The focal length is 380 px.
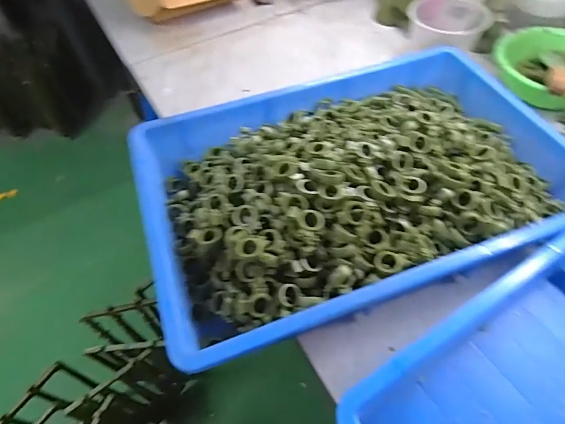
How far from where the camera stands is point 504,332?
1.425ft

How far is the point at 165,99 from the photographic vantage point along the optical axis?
0.71 m

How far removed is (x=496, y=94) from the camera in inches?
23.94

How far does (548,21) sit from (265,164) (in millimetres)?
723

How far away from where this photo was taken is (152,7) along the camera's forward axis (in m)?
0.83

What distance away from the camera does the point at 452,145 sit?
1.638 ft

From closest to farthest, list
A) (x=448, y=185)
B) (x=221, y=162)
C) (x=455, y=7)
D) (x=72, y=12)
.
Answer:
1. (x=448, y=185)
2. (x=221, y=162)
3. (x=455, y=7)
4. (x=72, y=12)

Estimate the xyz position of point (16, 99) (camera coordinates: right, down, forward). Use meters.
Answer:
(-1.127, -0.477, 1.606)

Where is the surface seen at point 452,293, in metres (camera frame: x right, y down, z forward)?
(0.221, 0.105, 0.491)

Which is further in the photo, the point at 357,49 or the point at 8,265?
the point at 8,265

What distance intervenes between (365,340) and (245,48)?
0.67 m

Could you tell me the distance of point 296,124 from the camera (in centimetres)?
55.6

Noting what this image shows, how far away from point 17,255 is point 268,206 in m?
1.80

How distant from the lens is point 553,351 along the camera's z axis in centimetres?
42.7

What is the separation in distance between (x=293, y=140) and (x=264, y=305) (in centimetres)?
24.1

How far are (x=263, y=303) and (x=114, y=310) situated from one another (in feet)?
2.04

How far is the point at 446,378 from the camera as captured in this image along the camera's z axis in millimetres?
404

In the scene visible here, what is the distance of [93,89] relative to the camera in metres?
1.73

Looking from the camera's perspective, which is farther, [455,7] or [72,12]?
[72,12]

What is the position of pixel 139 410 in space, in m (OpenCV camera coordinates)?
(-0.373, 0.517, 0.987)

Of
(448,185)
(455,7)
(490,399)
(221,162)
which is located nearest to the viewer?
(490,399)

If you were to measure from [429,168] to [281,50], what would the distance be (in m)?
0.51

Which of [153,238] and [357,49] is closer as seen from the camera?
[153,238]
